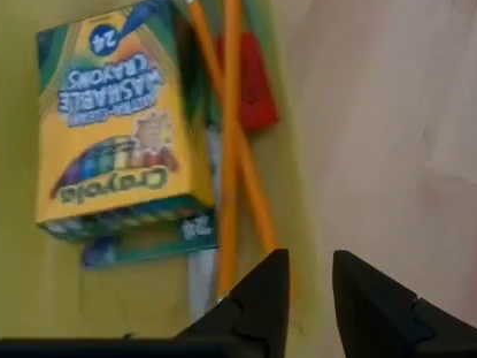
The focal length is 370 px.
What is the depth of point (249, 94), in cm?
18.2
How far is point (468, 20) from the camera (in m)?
0.209
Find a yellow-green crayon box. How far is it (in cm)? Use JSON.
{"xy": [123, 169], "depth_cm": 15.6}
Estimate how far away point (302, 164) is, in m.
0.187
